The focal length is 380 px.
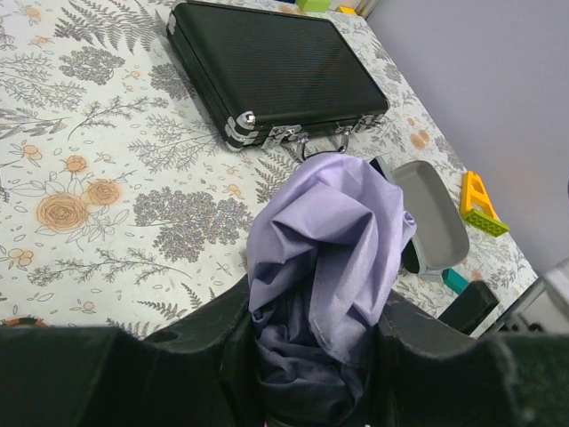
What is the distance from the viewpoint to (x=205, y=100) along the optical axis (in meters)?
0.501

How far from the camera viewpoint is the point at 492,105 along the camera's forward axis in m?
0.741

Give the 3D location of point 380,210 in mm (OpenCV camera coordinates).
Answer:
(24, -1, 94)

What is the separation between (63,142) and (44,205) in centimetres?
7.5

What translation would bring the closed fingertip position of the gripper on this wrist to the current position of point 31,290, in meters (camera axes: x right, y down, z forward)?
(-0.216, 0.042, 0.179)

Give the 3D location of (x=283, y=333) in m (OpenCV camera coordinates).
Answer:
(0.000, 0.030, 0.097)

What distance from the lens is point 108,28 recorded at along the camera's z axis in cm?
50.7

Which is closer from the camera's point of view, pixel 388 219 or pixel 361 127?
pixel 388 219

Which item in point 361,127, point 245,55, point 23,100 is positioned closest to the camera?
point 23,100

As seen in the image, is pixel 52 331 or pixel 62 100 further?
pixel 62 100

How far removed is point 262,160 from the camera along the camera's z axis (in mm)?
519

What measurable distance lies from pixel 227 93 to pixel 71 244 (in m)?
0.234

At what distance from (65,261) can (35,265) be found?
0.021 m

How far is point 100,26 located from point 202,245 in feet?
1.044

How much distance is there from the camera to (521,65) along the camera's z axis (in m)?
0.687

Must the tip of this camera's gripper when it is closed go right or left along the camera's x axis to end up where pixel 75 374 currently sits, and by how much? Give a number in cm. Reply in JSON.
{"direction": "left", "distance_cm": 3.0}

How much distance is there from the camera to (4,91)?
1.318ft

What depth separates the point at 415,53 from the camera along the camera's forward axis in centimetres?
84.5

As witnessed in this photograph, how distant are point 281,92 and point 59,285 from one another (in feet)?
1.084

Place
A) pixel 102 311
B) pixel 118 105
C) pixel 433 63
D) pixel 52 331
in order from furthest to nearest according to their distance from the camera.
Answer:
pixel 433 63
pixel 118 105
pixel 102 311
pixel 52 331

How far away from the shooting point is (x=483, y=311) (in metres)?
0.243

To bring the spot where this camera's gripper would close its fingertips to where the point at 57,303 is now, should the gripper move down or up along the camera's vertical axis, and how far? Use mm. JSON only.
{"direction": "down", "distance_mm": 54}

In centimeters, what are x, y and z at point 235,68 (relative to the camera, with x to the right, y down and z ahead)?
(-6.0, -18.0, 48.3)

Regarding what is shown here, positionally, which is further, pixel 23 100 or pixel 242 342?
pixel 23 100

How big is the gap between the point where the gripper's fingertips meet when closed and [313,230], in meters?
0.061

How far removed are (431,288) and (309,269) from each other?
0.511 meters

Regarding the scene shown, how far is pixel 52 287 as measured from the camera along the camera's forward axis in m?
0.335
